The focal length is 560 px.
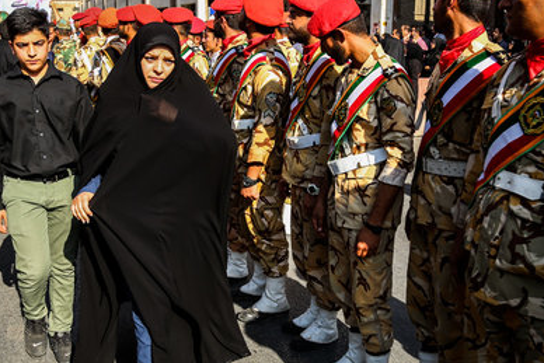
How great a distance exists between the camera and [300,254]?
3970 mm

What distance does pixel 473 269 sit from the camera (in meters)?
2.37

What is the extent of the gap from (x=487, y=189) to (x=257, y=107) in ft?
7.31

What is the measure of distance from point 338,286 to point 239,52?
220cm

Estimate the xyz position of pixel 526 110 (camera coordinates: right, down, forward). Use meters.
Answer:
(0.98, -0.28, 2.21)

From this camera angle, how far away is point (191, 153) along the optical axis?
2.91 m

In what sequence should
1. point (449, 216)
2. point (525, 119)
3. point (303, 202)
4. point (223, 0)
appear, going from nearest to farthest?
1. point (525, 119)
2. point (449, 216)
3. point (303, 202)
4. point (223, 0)

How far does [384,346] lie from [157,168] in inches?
62.3

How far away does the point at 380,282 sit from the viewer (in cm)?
312

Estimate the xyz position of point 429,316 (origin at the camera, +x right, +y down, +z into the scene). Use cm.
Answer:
(85, 73, 310)

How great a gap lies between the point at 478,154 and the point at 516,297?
686mm

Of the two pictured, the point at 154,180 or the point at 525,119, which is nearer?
the point at 525,119

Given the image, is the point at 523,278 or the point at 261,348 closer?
the point at 523,278

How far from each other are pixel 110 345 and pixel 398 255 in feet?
10.4

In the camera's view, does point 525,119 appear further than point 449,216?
No

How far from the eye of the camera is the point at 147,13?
6.94 m

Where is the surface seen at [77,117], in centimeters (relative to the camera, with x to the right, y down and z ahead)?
(-132, -44, 377)

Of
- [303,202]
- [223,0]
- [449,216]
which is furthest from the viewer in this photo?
[223,0]

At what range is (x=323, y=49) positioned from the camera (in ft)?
11.0

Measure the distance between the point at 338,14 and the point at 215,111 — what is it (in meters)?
0.86

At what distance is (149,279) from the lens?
2908mm

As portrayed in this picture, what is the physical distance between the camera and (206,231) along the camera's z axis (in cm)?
305

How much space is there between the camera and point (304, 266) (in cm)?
386
